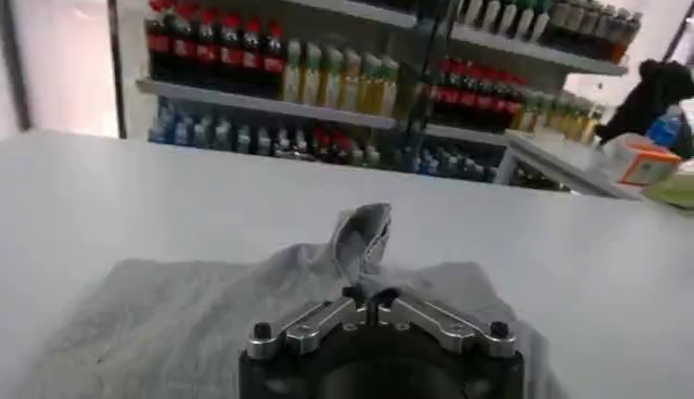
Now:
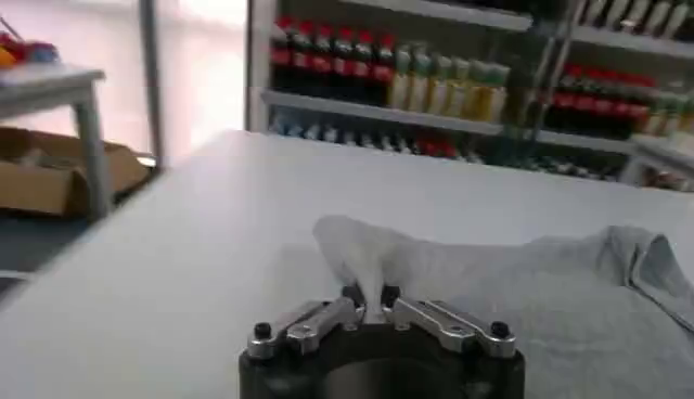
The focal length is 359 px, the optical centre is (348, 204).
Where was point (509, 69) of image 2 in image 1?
[398, 65]
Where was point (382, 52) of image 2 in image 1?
[271, 43]
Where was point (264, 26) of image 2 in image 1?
[137, 7]
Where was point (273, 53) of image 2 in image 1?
[151, 39]
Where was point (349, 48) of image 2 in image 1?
[235, 37]
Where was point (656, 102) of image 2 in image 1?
[528, 100]
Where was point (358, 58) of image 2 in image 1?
[246, 47]
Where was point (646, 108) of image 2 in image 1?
[520, 106]
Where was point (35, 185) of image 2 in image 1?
out of view
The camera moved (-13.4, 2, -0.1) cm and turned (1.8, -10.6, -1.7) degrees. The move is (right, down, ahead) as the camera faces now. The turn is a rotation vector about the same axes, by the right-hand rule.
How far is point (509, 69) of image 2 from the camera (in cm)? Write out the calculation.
Match in image 1: (398, 65)
Lens distortion: small
Without the rotation = (398, 65) rotated by (-1.8, 10.6, 1.7) degrees = (471, 74)
Shift in x = 471 - 509 = -38 px
Pixels from centre = 471 - 348 = 123 px
Depth = (focal length * move right - pixels from centre * move ahead) / shift = (359 * (-13.4) - 123 * (-0.1)) / (-38) = (-4810.6 - (-12.3)) / (-38) = -4798.3 / (-38) = 126.3 cm
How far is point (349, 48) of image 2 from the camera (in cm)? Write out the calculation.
Match in image 1: (235, 37)
Lens distortion: small
Without the rotation = (235, 37) rotated by (-1.8, 10.6, 1.7) degrees = (310, 54)
Shift in x = 310 - 349 = -39 px
Pixels from centre = 310 - 348 = -38 px
Depth = (focal length * move right - pixels from centre * move ahead) / shift = (359 * (-13.4) - (-38) * (-0.1)) / (-39) = (-4810.6 - 3.8) / (-39) = -4814.4 / (-39) = 123.4 cm
